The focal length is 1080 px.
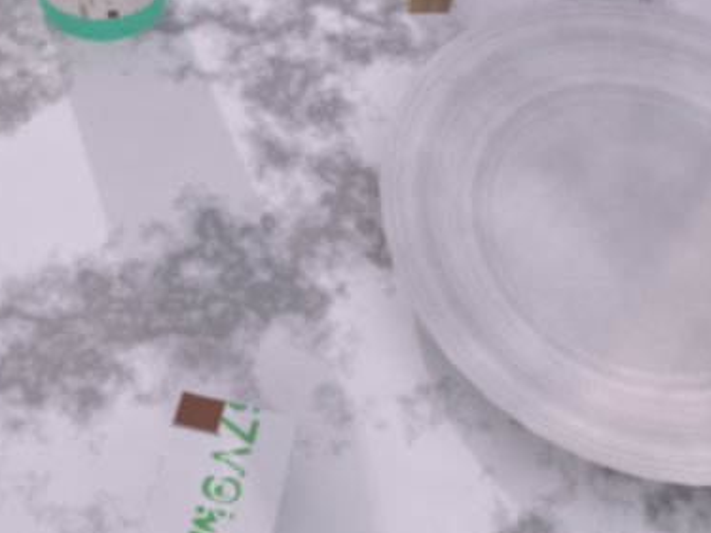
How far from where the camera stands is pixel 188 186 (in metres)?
0.442

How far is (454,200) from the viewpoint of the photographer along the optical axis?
17.46 inches

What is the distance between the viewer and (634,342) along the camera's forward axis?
42.9 cm

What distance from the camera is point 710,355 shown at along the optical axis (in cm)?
43.0

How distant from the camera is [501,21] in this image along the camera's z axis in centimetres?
48.1

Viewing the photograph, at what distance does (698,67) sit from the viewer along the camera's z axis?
1.614 ft

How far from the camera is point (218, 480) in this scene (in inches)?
13.51

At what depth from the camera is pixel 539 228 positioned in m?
0.449

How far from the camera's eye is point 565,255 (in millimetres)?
444
